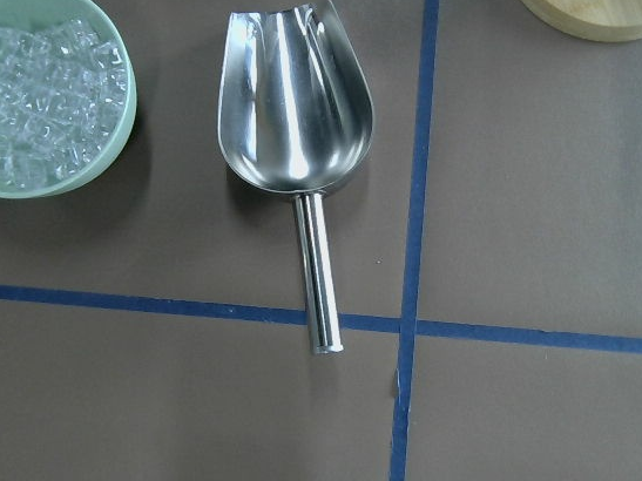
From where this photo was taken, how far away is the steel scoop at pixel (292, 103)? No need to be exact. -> 35 cm
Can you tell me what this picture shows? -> A shiny metal scoop lies on a grey-brown surface crossed by blue lines, with a pale green container of clear chunks at the upper left and part of a round wooden object at the upper right.
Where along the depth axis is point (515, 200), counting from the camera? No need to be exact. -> 36 cm
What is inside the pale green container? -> Clear, ice-like pieces
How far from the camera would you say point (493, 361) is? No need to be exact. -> 35 cm
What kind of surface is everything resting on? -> A grey-brown surface with blue lines
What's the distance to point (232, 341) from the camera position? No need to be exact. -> 36 cm
